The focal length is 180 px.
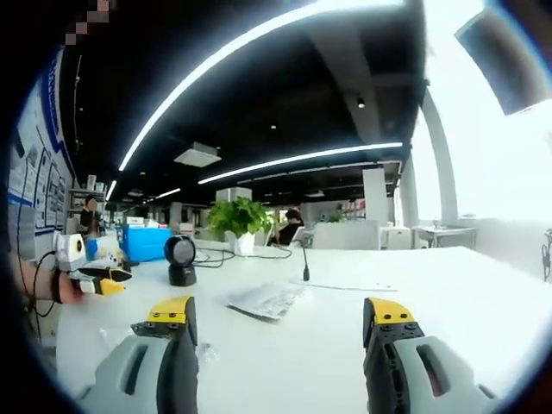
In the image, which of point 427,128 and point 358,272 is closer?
point 358,272

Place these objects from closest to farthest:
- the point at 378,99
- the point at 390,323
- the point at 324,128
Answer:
the point at 390,323, the point at 378,99, the point at 324,128

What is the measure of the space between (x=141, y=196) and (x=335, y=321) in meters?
7.47

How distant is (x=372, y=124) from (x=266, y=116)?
195.8cm

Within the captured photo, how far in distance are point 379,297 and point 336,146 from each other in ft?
13.06

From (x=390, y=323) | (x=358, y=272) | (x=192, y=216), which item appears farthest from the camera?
(x=192, y=216)

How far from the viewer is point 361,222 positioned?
1074 mm

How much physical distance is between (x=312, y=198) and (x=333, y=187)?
2.480 feet

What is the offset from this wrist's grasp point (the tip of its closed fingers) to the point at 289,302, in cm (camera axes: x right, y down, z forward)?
(-0.7, 11.6, 19.6)

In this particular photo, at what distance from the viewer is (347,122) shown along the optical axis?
291.9 cm

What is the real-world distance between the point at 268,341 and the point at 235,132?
370.5 cm

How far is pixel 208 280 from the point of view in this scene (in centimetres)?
47.6

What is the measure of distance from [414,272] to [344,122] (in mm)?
3156

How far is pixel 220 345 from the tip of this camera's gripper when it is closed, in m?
0.17

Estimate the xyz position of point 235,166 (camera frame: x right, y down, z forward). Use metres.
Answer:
(-1.436, -1.280, 4.814)

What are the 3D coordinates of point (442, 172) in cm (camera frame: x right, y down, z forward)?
(199.6, -53.0, 168.3)

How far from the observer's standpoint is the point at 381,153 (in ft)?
13.48

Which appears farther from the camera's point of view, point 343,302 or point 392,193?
point 392,193

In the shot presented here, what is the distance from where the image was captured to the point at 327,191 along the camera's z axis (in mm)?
5658

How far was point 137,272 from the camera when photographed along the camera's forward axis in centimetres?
43.5

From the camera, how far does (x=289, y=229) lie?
2967 mm

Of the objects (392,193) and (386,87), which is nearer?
(386,87)

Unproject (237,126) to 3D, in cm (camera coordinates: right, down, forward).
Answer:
(-93.2, -164.0, 309.4)

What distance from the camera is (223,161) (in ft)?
14.88

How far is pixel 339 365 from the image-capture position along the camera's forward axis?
151 mm

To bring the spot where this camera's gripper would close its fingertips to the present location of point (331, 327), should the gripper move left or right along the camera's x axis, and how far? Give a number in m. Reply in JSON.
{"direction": "right", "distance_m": 0.059}

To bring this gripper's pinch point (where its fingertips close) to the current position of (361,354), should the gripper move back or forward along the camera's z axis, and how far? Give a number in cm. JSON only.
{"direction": "forward", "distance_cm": 3.4}
